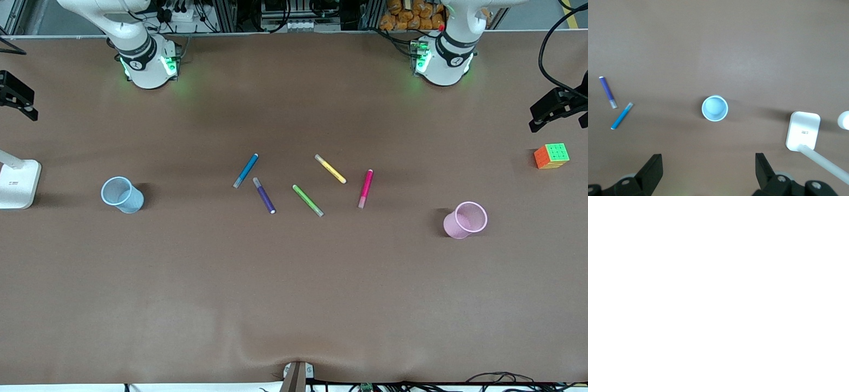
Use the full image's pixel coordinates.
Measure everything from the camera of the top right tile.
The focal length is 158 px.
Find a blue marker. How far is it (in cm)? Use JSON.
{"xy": [621, 116], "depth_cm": 62.8}
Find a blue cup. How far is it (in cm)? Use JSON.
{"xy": [714, 108], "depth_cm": 63.1}
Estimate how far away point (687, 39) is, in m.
0.608
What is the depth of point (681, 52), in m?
0.614
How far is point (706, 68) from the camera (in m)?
0.623
